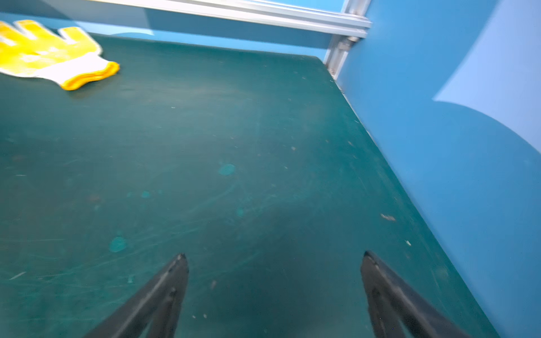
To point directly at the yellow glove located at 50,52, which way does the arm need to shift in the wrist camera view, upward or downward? up
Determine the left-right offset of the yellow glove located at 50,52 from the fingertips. left by 346 mm
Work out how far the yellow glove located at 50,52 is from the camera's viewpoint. 292 mm
